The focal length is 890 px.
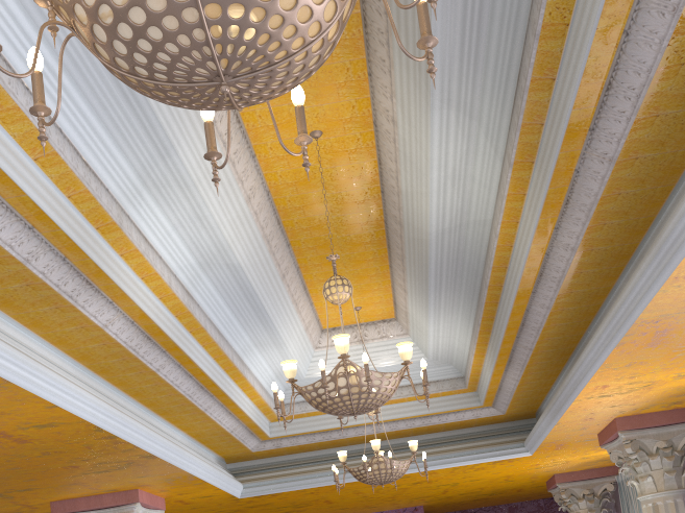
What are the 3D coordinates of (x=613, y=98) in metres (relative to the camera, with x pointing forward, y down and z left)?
(4.65, -0.74, -1.32)

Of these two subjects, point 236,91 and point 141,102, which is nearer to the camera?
point 236,91

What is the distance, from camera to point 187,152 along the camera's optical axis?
5.88m

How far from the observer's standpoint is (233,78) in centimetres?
228

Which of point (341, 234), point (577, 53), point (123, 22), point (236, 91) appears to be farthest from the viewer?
point (341, 234)

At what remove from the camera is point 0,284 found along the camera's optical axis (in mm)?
5534

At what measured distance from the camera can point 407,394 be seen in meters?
11.4

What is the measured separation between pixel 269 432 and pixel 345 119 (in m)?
5.86

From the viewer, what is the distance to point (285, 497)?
12.4m

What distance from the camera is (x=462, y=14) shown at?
4899 millimetres

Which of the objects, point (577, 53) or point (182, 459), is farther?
point (182, 459)

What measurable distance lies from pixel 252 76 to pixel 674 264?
11.8 ft

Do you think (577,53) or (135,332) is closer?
(577,53)

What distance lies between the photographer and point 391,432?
11.7 meters

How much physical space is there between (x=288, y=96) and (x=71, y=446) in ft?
11.3

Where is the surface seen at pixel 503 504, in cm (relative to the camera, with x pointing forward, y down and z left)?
(1810, 511, -338)

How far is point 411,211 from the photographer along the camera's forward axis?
741 cm

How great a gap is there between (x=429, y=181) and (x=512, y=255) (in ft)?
3.25

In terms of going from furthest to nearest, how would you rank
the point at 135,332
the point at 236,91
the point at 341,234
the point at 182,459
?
the point at 182,459, the point at 341,234, the point at 135,332, the point at 236,91

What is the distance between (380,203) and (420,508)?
9637 millimetres

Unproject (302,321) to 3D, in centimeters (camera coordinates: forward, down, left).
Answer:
(998, 72, 44)

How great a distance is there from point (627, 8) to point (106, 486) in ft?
24.5

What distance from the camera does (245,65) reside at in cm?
225
